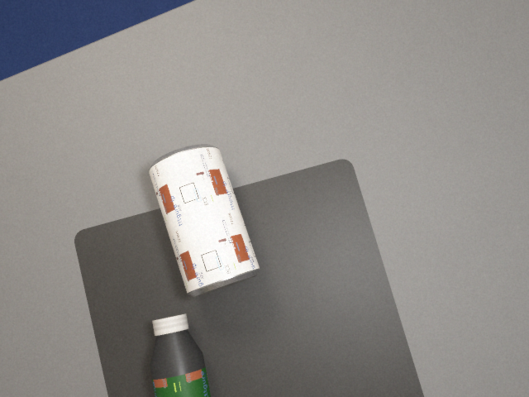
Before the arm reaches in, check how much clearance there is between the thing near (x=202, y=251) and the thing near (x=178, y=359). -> 17 millimeters
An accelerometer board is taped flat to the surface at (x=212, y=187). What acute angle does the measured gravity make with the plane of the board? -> 58 deg
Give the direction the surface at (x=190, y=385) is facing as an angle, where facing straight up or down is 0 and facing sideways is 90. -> 30 deg
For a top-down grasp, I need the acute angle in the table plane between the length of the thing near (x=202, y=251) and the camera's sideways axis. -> 71 deg
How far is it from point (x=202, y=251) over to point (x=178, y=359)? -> 93 millimeters
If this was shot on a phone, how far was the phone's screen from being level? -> 9 deg
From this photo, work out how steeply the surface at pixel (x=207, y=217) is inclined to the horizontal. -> 10 deg
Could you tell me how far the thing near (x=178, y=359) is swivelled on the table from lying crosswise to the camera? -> 78 deg
